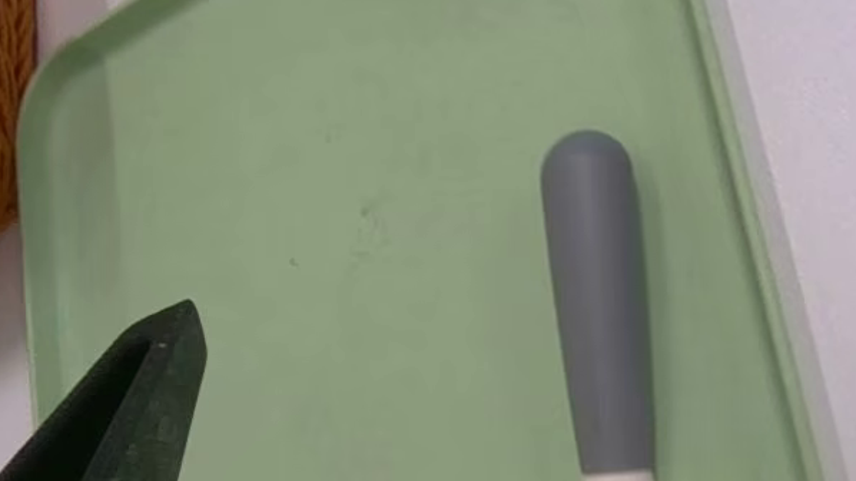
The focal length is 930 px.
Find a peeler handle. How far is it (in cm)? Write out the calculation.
Pixel: (589, 183)
Opposite edges: (583, 130), (617, 471)
Size in the image = sqrt((617 - 583)^2 + (471 - 130)^2) = 343 px
Real size: about 8.2 cm
Depth = focal length * real size / size in the image = 930 * 8.2 / 343 = 22.2 cm
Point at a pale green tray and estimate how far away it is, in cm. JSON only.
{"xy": [289, 129], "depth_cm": 30.0}
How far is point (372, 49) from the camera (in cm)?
28.6
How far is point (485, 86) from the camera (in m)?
0.26
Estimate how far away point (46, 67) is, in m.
0.35
